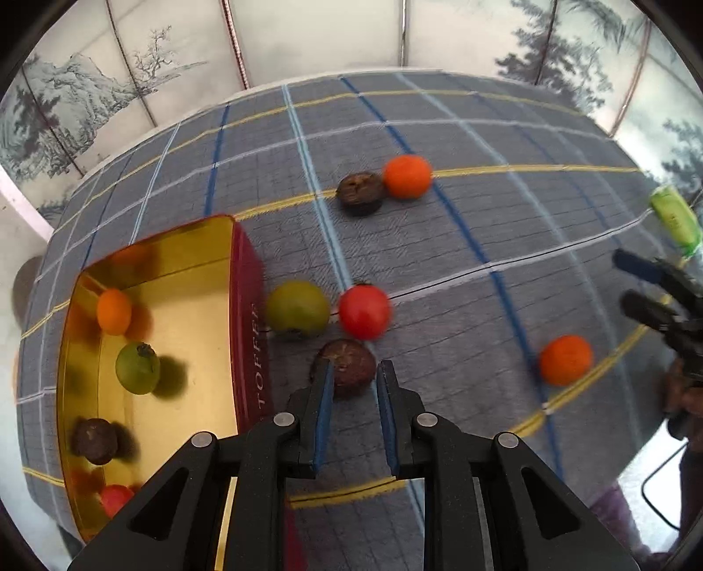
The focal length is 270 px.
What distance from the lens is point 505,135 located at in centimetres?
27.0

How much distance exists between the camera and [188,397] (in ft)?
0.490

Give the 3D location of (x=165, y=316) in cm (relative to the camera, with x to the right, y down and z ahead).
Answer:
(-14.7, 1.5, 17.6)

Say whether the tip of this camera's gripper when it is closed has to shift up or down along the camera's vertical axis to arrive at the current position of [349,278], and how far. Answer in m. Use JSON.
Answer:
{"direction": "up", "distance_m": 0.048}

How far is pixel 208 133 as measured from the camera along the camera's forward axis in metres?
0.304

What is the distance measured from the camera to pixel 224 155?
26.6cm

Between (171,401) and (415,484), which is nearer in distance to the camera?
(415,484)

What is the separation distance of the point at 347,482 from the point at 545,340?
160 millimetres

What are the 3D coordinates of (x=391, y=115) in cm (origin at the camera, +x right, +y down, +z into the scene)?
(5.0, -23.1, 28.5)

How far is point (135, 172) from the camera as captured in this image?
0.288m

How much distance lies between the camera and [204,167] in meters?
0.259

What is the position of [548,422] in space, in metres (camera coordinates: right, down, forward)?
(0.131, 0.083, 0.130)

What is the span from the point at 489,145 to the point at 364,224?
20.8cm

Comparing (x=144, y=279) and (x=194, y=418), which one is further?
(x=144, y=279)

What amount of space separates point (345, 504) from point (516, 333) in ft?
0.506

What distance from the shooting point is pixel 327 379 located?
99 millimetres

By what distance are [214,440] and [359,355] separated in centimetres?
8.9

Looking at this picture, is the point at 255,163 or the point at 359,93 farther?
the point at 359,93

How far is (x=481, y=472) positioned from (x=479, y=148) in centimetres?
31.2

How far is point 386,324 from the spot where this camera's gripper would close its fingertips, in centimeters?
3.5

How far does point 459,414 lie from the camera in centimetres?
14.0

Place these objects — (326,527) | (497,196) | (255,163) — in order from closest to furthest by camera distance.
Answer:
(326,527), (497,196), (255,163)

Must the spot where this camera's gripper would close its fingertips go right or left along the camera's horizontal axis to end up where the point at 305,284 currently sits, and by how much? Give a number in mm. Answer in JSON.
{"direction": "left", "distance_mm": 26}

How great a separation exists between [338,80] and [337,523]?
0.563 m

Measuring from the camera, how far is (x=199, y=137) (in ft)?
0.987

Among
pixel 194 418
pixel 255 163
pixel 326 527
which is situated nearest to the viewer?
pixel 326 527

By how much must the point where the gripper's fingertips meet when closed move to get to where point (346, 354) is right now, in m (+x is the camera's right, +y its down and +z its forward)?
(-0.003, -0.005, 0.008)
